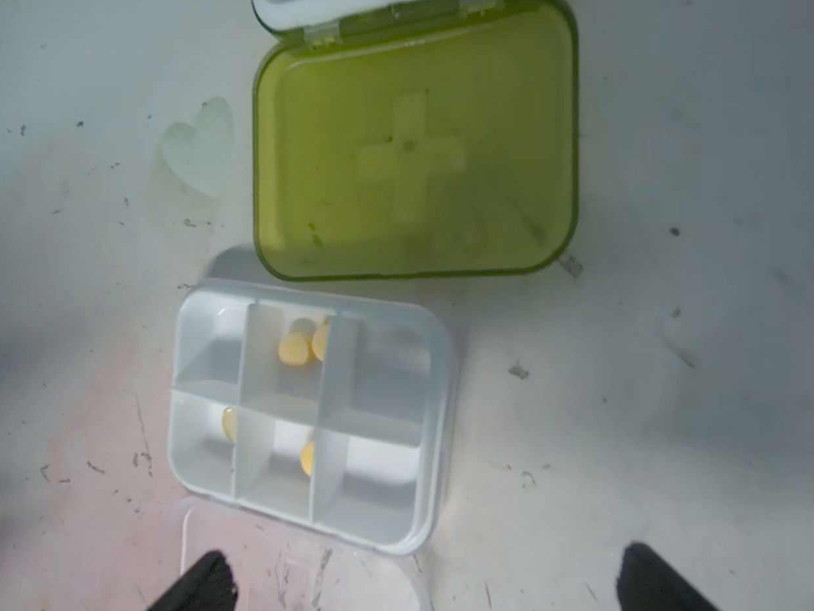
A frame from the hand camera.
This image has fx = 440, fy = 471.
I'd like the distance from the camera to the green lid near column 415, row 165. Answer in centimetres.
around 13.7 centimetres
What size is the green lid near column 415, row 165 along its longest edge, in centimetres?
around 10.6 centimetres
